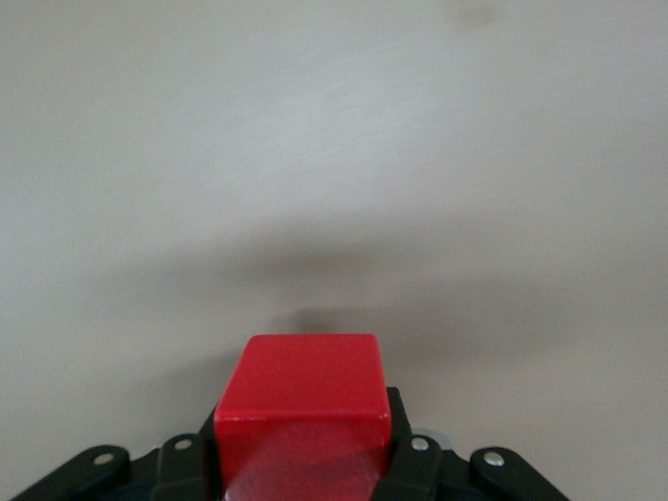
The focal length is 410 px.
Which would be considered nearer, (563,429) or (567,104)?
(567,104)

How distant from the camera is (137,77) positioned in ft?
0.649

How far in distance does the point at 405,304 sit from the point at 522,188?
8.8cm

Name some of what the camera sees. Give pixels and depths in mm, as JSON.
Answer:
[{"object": "red block", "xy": [304, 401], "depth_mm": 115}]

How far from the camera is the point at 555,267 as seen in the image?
0.734 ft

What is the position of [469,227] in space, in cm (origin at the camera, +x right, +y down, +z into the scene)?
(7.1, -1.5, 21.8)

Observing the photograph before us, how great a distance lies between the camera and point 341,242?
0.215 m

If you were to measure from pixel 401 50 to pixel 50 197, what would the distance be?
0.193 metres

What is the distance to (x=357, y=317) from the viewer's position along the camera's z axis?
0.222 m

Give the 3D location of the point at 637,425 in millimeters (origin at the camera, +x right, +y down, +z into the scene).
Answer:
(180, 102, 240)

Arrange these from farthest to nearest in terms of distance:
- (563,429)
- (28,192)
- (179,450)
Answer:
(563,429) > (28,192) > (179,450)

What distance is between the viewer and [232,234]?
21.1cm

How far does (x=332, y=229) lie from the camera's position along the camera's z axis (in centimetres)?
21.4

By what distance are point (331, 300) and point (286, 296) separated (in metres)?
0.024

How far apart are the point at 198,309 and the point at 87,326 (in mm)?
60

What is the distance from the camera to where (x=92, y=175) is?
203 mm

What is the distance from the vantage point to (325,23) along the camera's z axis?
0.199m

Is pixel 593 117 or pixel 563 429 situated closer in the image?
pixel 593 117
